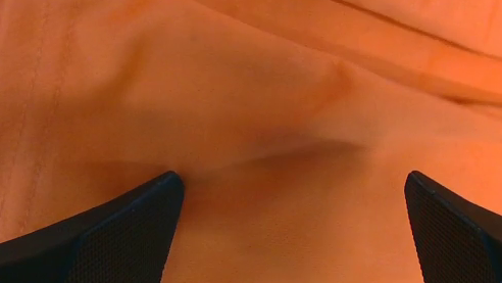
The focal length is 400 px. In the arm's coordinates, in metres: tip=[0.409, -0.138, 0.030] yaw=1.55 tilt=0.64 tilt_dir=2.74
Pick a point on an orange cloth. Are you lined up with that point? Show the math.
Orange cloth: pixel (294, 44)
Spot straight below the gripper: (282, 168)
Error right in the picture ≈ 0.005 m
Error up in the picture ≈ 0.049 m
Picture right, in the arm's axes = (cos(yaw), sin(yaw)) = (cos(1.55), sin(1.55)) = (0.021, 1.000)
Picture up, in the arm's axes = (-sin(yaw), cos(yaw)) = (-1.000, 0.021)
Move = error right × picture right + error up × picture up = 0.005 × (0.021, 1.000) + 0.049 × (-1.000, 0.021) = (-0.049, 0.006) m
New position = tip + move = (0.409, -0.138) + (-0.049, 0.006) = (0.360, -0.132) m
Distance to move = √((-0.049)² + 0.006²) = 0.049 m
Lined up (within 0.02 m)? 0.049 ≥ 0.02, so no
